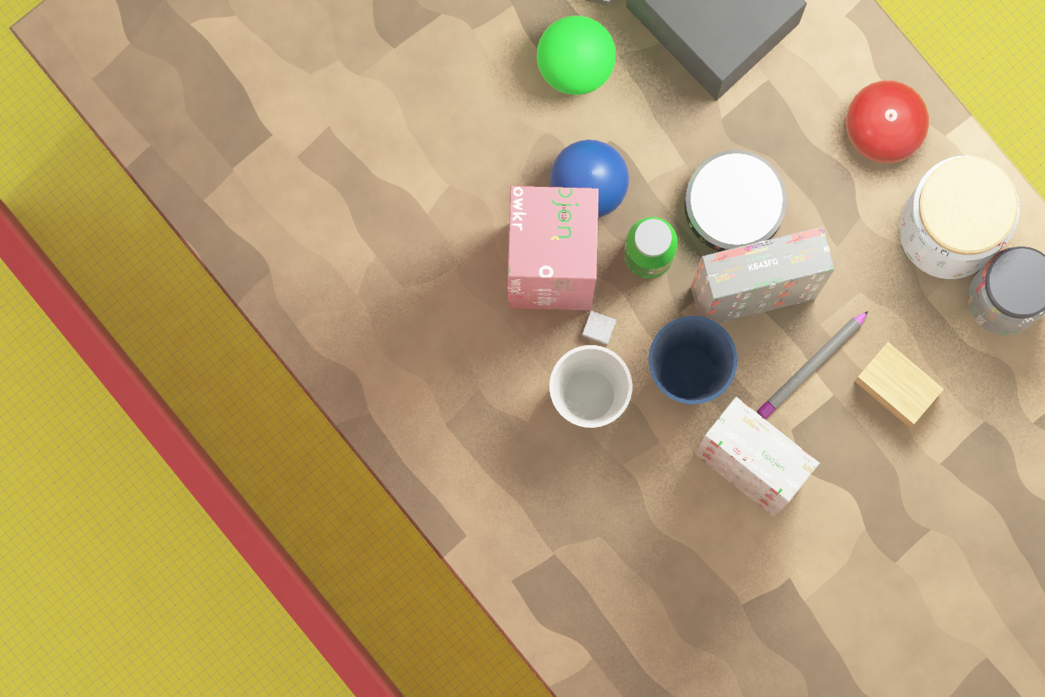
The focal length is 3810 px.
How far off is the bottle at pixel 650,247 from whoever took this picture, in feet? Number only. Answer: 10.2
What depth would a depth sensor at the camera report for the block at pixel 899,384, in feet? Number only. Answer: 10.4
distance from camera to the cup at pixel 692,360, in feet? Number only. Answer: 10.5
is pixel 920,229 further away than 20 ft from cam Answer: No.
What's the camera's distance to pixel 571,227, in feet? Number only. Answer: 9.9
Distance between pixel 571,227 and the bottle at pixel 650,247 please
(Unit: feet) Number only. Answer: 0.4
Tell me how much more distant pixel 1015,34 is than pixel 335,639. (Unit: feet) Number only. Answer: 3.2
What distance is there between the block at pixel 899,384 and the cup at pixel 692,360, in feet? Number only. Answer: 0.6
